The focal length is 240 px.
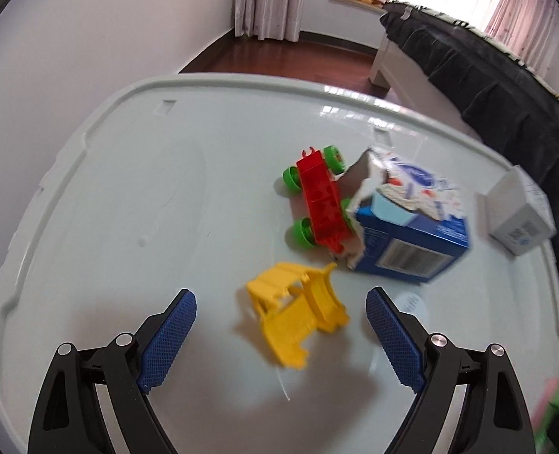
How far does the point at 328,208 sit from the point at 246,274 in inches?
2.35

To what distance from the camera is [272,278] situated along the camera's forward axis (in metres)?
0.118

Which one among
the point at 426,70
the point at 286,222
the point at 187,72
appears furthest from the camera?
the point at 187,72

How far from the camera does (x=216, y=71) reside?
103.0 cm

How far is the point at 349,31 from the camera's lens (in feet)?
4.399

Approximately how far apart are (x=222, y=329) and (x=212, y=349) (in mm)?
13

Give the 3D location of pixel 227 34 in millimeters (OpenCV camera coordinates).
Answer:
(-359, -1311, 1188)

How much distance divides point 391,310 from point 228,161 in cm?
14.8

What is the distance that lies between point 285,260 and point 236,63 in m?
1.387

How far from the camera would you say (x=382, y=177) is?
118 millimetres

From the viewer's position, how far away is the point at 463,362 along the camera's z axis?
0.179 feet

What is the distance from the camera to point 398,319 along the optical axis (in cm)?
8.1

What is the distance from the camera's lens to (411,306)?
0.420 ft

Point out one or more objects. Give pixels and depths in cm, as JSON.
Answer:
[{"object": "torn blue carton", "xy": [408, 226], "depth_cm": 10.4}, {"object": "white cap", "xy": [412, 305], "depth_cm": 12.8}]

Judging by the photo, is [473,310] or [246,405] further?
[473,310]

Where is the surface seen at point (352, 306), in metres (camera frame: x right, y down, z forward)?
(0.042, 0.046, 0.128)

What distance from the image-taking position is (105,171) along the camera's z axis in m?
0.157

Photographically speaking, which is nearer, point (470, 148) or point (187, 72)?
point (470, 148)
